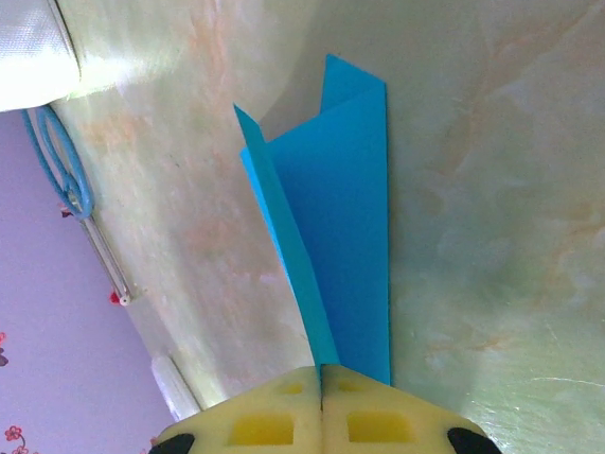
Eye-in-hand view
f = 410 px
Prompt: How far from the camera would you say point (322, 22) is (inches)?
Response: Roughly 4.1 in

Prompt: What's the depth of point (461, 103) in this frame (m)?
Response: Roughly 0.084 m

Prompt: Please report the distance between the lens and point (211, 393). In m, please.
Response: Roughly 0.407 m

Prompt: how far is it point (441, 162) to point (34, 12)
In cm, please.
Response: Roughly 29.6 cm

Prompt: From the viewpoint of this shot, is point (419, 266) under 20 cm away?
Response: Yes

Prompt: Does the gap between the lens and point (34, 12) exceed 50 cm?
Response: No

